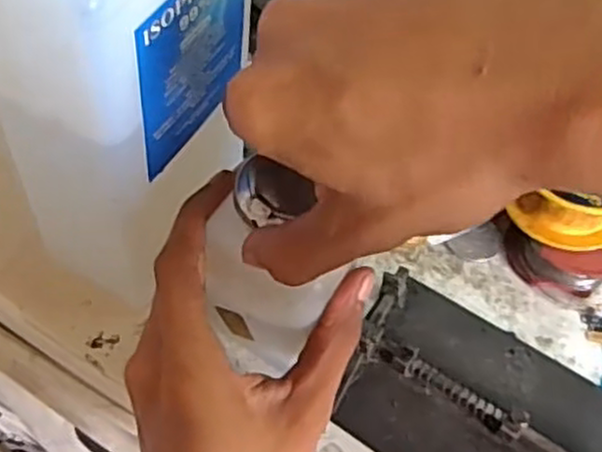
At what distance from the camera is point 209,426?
25.2 cm

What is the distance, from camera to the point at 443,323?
339 mm

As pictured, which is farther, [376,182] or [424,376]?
[424,376]

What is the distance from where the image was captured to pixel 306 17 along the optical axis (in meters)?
0.193

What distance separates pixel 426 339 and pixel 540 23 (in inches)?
7.74

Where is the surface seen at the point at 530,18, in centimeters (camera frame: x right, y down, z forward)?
(4.8, -4.4, 16.2)

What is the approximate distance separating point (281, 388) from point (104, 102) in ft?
0.405

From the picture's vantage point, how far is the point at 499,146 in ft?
0.551

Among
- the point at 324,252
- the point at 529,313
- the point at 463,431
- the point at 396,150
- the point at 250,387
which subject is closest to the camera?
the point at 396,150

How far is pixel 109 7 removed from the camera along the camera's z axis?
0.195m

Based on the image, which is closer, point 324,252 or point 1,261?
point 324,252

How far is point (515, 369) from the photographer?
330mm

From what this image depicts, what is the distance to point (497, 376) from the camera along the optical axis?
32.7 centimetres

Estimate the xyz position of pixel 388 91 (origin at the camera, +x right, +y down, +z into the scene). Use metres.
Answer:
(0.020, -0.032, 0.176)

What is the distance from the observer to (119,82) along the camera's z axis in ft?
0.713

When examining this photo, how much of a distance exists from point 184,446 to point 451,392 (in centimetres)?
11.9

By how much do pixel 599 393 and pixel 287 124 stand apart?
207mm

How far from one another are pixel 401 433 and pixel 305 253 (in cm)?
12.5

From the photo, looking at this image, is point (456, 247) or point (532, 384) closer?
point (532, 384)

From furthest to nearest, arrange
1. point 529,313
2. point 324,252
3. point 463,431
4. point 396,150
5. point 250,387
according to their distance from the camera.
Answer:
point 529,313, point 463,431, point 250,387, point 324,252, point 396,150

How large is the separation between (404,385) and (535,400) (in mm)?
53

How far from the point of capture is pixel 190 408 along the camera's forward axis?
9.81 inches

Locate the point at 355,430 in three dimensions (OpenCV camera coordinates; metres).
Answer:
(0.021, 0.084, 0.312)
